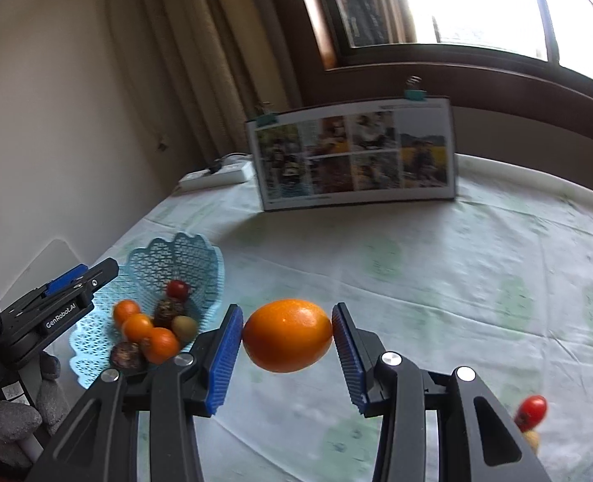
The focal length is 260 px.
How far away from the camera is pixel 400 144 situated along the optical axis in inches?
12.00

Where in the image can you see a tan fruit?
[533,440]

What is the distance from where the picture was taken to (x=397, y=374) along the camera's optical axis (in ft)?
0.219

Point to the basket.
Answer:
[181,257]

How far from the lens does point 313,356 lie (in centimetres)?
10.8

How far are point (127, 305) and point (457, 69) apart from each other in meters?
0.812

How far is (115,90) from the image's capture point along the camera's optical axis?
576mm

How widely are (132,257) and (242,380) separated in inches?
8.96

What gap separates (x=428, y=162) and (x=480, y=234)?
11.7 cm

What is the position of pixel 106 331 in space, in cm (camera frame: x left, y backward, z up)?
(23.7, -24.3, -11.3)

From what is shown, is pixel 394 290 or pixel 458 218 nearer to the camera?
pixel 394 290

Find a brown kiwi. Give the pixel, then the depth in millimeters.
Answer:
(183, 326), 215 millimeters

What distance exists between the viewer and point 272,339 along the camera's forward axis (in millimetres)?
105

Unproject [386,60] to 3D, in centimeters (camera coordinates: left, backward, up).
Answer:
(-28.0, -60.9, 55.0)

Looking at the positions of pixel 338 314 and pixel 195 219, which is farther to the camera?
pixel 195 219

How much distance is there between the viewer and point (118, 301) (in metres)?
0.278

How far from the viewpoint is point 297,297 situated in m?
0.255

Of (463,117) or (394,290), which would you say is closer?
(394,290)

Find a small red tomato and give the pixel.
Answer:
(532, 412)

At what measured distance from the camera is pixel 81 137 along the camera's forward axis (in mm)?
534

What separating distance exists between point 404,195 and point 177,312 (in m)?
0.318
